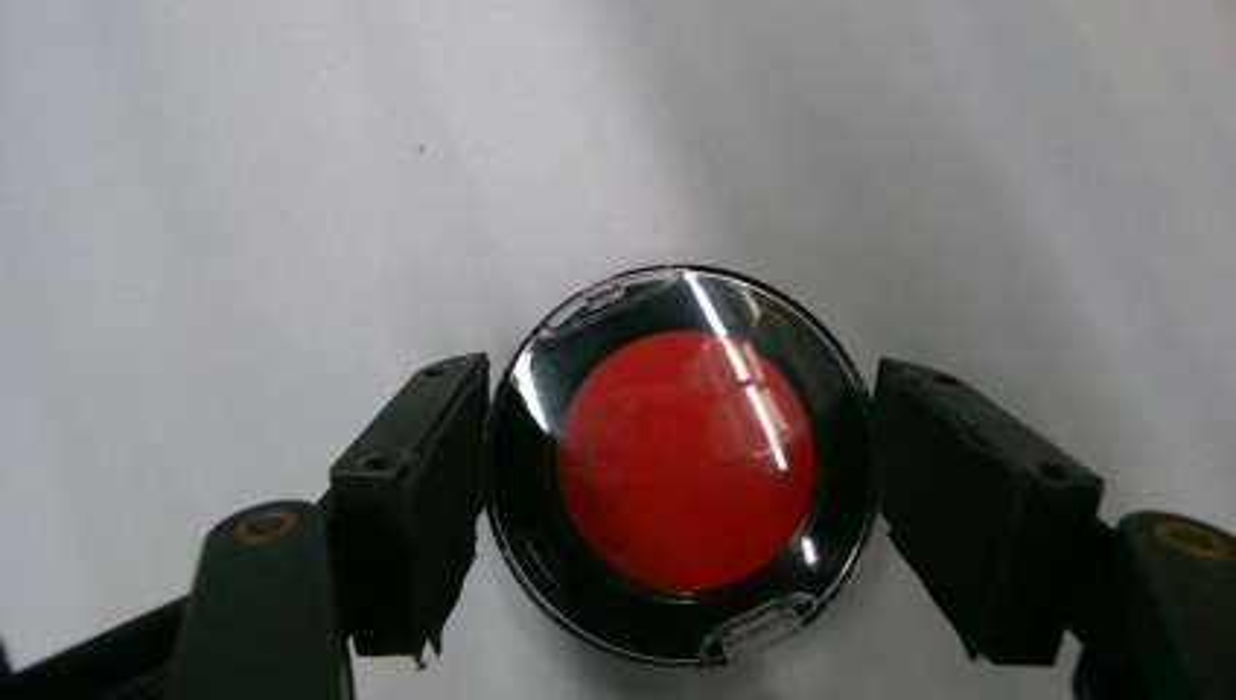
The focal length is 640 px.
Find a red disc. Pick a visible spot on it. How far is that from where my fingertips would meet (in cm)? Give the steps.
Where the fingertips would meet: pixel (667, 386), depth: about 11.2 cm
Red disc: pixel (683, 441), depth: about 8.3 cm
Forward = object depth - fingertip depth = 8.3 - 11.2 = -2.9 cm
Right of the fingertips: about 0.0 cm
Down from the fingertips: about 0.5 cm
Distance = sqrt(forward^2 + right^2 + down^2) = sqrt((-2.9)^2 + 0.0^2 + 0.5^2) = 2.9 cm
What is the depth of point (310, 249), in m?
0.120
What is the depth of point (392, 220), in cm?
12.0
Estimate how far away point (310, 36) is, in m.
0.126
